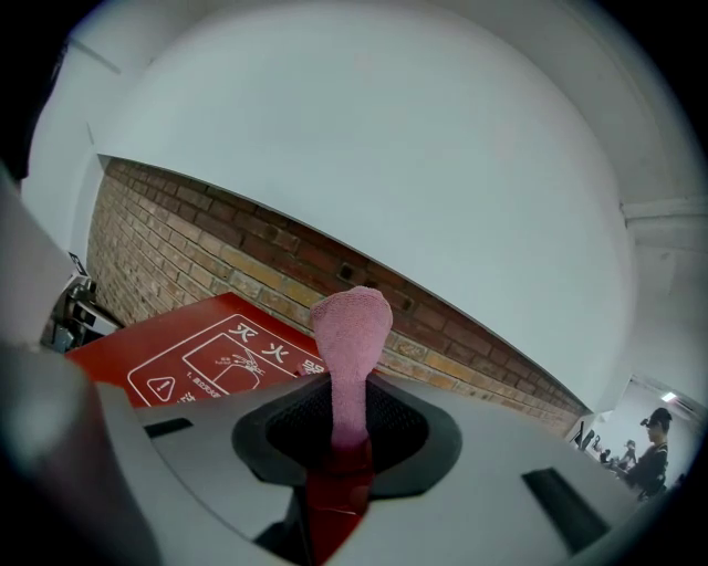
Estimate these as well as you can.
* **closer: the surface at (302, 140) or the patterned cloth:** No patterned cloth in this image
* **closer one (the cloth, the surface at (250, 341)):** cloth
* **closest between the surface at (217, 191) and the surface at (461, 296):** surface at (461, 296)
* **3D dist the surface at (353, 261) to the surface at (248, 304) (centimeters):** 30.7
